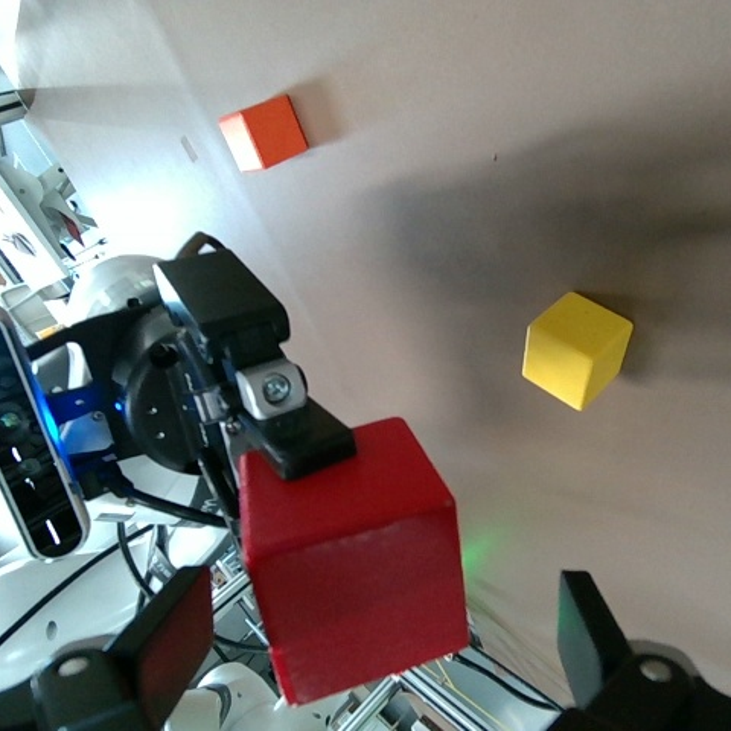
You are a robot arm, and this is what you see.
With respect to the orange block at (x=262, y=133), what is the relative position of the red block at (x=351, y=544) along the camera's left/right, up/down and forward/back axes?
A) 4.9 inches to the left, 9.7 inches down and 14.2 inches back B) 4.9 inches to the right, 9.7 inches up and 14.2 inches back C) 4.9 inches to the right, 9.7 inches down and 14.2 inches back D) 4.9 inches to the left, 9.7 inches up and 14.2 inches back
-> C)
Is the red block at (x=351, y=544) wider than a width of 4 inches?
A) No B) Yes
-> A)
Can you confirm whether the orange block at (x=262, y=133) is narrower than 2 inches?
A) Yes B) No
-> B)
